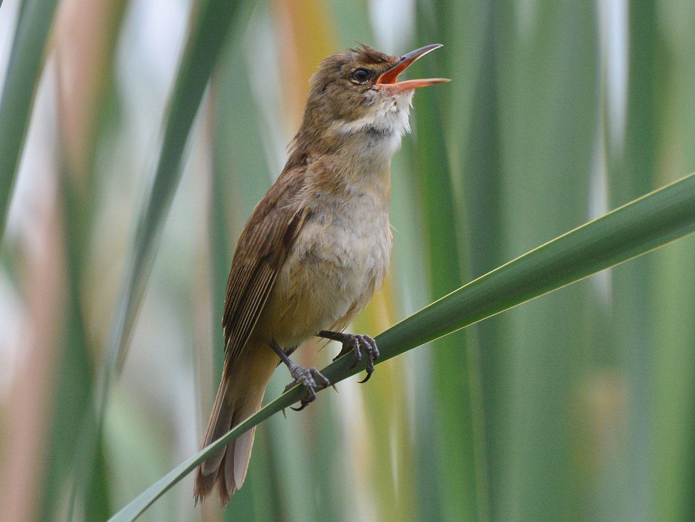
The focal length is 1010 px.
From the camera, how far is the singing bird at (312, 246)? Report lengths in meters. Roughly is fine.
=> 0.29
Please tell me whether point (37, 180) or point (487, 372) is farther from the camera.
=> point (37, 180)
Camera-to-point (601, 356) range? Report lengths in meters. Roughly is fine.
=> 0.24
